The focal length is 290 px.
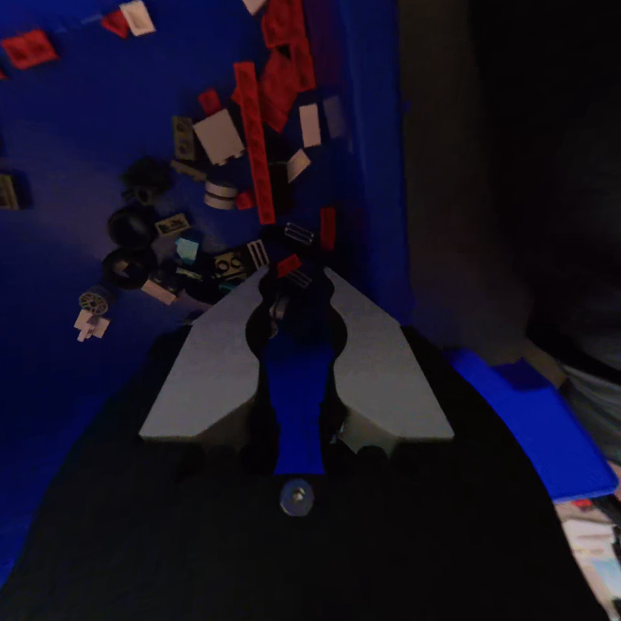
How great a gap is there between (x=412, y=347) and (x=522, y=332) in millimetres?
168

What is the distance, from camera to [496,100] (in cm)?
11.7

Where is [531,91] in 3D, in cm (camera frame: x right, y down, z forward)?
(7.4, -7.4, 9.9)

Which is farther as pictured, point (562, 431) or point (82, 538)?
point (562, 431)

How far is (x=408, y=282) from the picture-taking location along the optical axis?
0.123m

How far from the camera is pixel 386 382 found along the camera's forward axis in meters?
0.078

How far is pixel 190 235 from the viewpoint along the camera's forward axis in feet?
0.488

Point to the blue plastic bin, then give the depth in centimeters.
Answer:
(42, 291), 15.7 centimeters

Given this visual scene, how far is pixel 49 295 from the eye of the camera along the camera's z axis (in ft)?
0.521

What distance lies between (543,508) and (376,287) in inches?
3.25

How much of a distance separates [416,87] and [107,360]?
232 millimetres

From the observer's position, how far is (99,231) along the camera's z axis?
0.469ft

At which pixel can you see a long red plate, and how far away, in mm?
(258, 148), 125 mm

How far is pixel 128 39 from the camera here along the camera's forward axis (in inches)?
4.11

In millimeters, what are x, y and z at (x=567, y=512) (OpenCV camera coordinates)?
(325, 255, 399)

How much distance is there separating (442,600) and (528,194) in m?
0.136

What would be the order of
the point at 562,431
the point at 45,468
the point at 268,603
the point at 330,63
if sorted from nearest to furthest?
the point at 268,603 < the point at 330,63 < the point at 562,431 < the point at 45,468

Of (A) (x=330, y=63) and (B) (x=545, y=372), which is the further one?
(B) (x=545, y=372)

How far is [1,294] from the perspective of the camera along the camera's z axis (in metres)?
0.156
